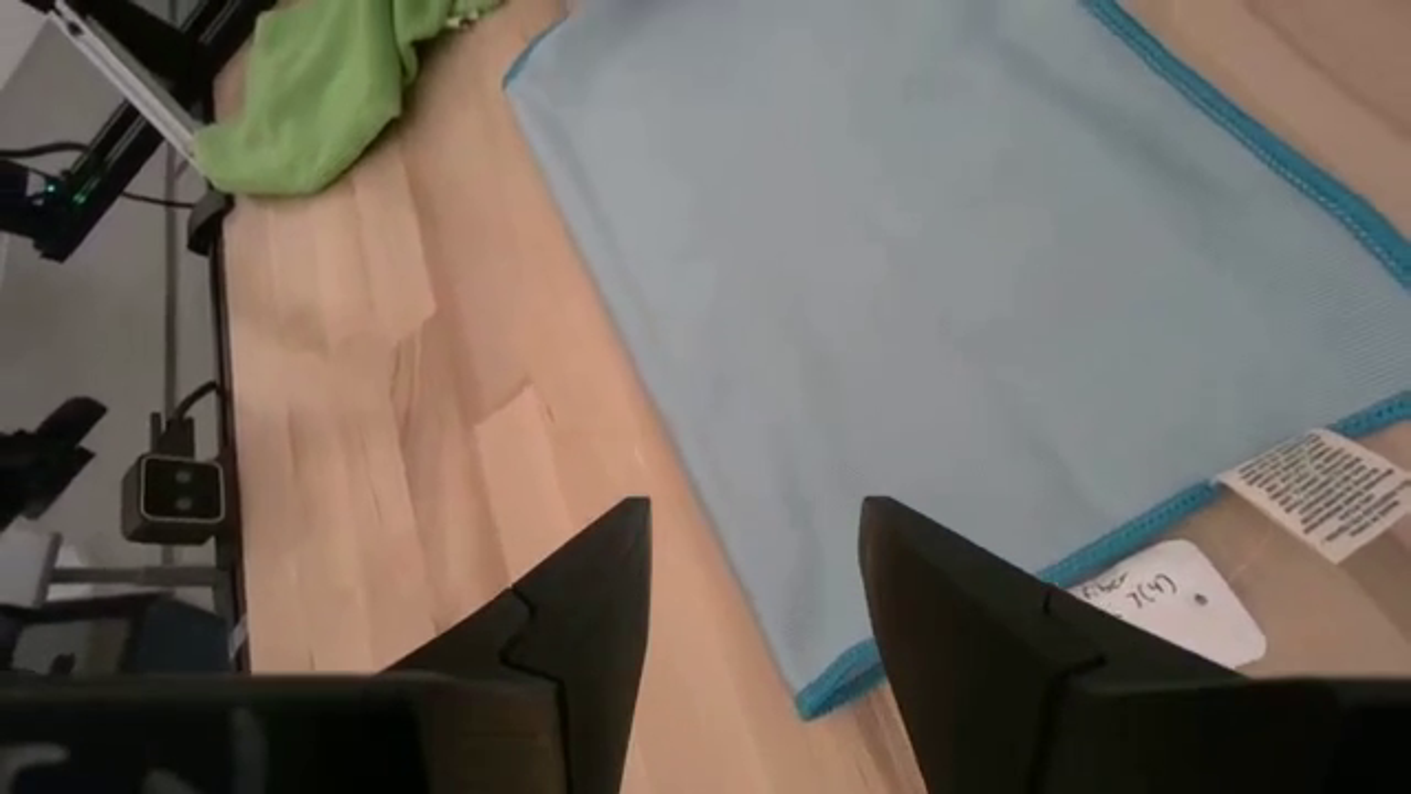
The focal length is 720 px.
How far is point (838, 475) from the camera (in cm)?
24.8
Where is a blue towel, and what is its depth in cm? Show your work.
Position in the image: (993, 285)
Edge pixels: (647, 384), (1230, 106)
Apparent size = sqrt((1230 - 647)^2 + (384 - 106)^2) = 646 px
Physical size ≈ 21.6 cm
Distance from the camera = focal length * physical size / apparent size = 720 * 21.6 / 646 = 24.1 cm
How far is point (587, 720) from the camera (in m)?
0.067
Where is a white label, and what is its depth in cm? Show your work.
Position in the image: (1319, 484)
Edge pixels: (1288, 530), (1351, 442)
Apparent size = sqrt((1351 - 1288)^2 + (530 - 442)^2) = 108 px
Physical size ≈ 2.7 cm
Distance from the camera = focal length * physical size / apparent size = 720 * 2.7 / 108 = 18.0 cm
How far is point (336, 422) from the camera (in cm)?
41.2
